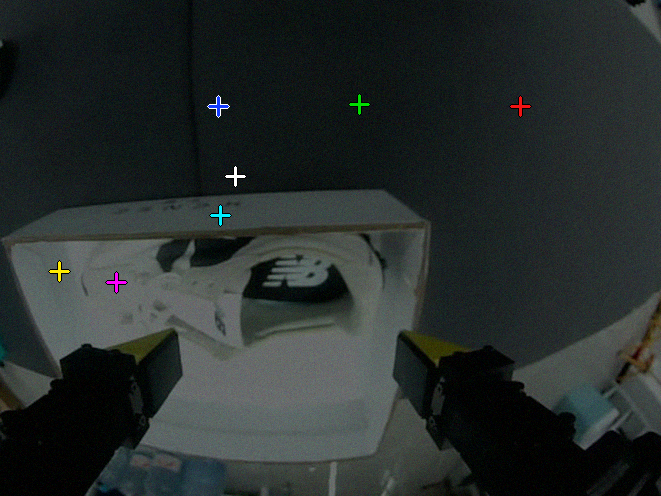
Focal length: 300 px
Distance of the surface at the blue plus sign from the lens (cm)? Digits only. 23.5
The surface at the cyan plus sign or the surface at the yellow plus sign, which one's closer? surface at the cyan plus sign
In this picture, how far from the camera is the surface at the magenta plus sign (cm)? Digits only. 20.5
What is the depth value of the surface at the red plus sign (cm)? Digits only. 26.3
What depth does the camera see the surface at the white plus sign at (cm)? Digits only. 26.0
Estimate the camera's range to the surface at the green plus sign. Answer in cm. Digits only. 24.9
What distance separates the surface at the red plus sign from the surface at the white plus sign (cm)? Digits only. 32.0
